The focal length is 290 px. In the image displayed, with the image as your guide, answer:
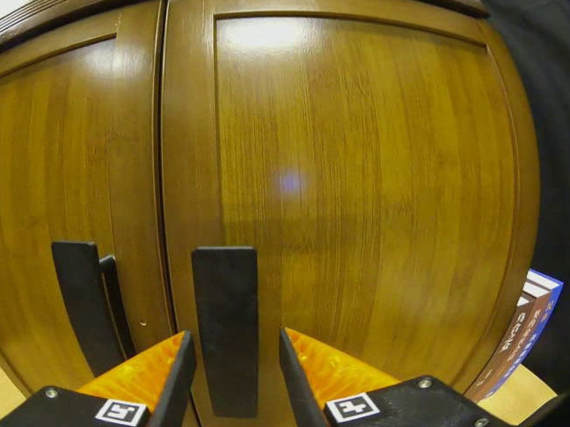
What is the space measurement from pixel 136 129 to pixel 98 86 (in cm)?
4.7

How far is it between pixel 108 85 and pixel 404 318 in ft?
0.871

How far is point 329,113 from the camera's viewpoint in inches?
5.86

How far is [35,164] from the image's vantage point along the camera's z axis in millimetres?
130

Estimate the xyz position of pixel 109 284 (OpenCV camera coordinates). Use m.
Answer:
(-0.098, 0.048, 0.134)

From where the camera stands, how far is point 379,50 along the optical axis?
0.144m

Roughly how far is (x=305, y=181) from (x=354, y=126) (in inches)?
1.85

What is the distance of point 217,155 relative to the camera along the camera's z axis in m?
0.144

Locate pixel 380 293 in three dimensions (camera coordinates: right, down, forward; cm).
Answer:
(6.5, 6.0, 17.3)

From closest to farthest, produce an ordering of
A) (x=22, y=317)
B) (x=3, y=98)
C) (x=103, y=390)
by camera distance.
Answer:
(x=103, y=390) < (x=3, y=98) < (x=22, y=317)

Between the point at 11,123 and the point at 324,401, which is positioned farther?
the point at 11,123

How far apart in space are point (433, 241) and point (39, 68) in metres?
0.307

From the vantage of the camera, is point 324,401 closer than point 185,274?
Yes

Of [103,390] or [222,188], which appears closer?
[103,390]

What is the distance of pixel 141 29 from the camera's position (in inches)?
4.82

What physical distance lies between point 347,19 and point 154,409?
24.4cm

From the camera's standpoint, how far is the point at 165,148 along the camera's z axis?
139mm

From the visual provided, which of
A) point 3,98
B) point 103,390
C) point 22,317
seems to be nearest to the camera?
point 103,390

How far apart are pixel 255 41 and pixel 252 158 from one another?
8.1 cm

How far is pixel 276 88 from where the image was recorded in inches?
5.63

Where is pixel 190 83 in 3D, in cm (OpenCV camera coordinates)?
(-5.0, -8.2, 13.5)

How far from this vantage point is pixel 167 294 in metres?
0.152

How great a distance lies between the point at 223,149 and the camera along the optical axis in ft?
0.476
